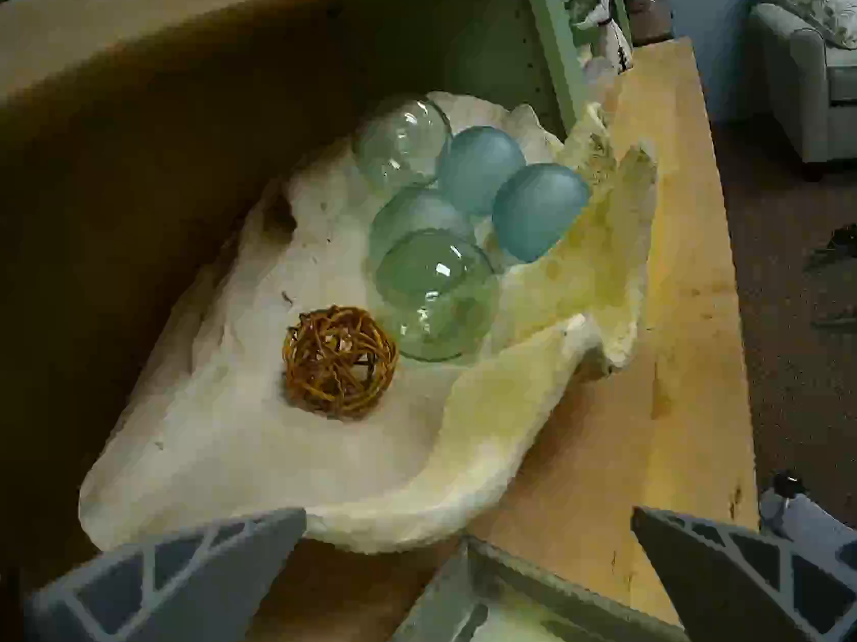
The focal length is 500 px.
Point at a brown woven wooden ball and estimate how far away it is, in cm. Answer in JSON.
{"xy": [340, 359], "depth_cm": 33.5}
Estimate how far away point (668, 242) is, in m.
0.531
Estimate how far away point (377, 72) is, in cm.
64.2
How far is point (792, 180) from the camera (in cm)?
193.6
